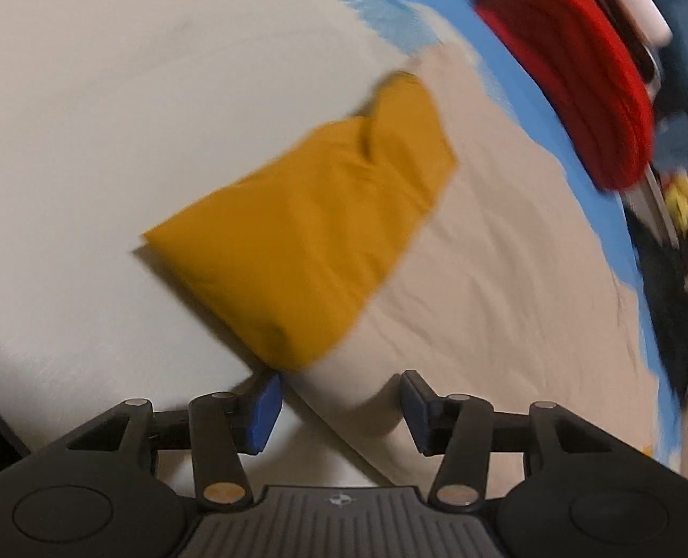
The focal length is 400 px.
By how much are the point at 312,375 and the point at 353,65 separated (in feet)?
0.846

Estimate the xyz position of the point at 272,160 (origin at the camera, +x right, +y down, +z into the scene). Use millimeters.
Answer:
(-39, -65, 210)

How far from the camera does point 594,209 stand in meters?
0.716

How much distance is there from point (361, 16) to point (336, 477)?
40.4 cm

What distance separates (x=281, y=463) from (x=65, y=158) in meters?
0.167

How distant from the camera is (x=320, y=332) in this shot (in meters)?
0.157

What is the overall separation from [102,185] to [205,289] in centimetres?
6.6

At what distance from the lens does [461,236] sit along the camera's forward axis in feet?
0.745

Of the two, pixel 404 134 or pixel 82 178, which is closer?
pixel 82 178

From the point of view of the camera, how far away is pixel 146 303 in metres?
0.148

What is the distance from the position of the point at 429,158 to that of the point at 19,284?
217 millimetres

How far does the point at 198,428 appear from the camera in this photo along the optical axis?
85 millimetres

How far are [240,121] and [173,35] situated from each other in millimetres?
75

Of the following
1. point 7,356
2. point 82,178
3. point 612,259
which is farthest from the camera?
point 612,259

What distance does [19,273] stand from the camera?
11.4 centimetres

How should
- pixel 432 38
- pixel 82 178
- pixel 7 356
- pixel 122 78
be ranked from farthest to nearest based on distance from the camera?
1. pixel 432 38
2. pixel 122 78
3. pixel 82 178
4. pixel 7 356

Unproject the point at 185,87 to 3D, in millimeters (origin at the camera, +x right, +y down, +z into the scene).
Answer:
(-86, -104, 187)

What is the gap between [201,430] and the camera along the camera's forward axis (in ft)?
0.275

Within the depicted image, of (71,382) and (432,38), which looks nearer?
(71,382)

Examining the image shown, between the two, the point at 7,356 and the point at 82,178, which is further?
the point at 82,178

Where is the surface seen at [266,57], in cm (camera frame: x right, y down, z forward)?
(-5.2, -14.9, 23.5)

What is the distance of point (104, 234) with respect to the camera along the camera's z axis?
14.0cm

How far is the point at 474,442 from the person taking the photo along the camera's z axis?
80 mm
